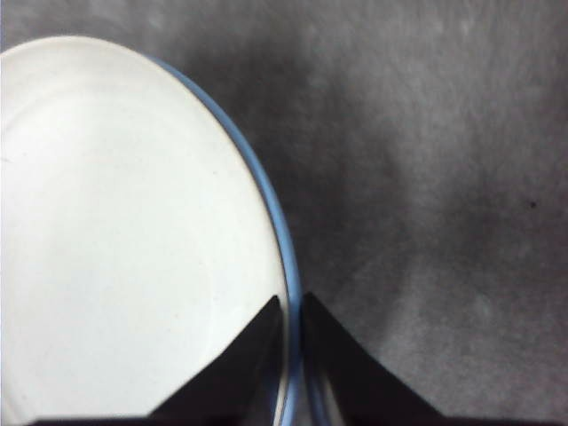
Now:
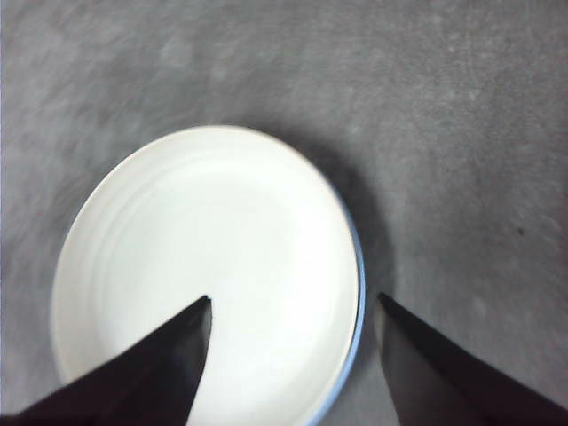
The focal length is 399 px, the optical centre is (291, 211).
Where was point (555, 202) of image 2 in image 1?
out of view
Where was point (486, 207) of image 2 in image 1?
[487, 173]
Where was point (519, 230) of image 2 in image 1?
[531, 201]
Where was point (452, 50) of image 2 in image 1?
out of view
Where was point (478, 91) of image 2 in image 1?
[472, 19]
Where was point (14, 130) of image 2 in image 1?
out of view
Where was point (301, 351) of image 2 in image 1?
hidden
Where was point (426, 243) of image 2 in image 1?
[410, 226]
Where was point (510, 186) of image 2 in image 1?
[519, 144]
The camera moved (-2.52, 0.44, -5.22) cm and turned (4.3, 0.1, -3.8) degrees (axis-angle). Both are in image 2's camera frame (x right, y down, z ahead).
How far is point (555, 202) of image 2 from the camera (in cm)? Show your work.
Same point in image 1: out of view, so can't triangulate
Depth by eye ≈ 19.9 cm
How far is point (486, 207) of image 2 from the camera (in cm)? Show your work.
Same point in image 1: (487, 173)
Lens distortion: small
With the camera's turn undone = (487, 173) rotated by (-4.3, -0.1, 3.8) degrees = (487, 216)
Disparity in y = 216 − 207 = 9 px, too small to triangulate
Depth by eye ≈ 21.1 cm
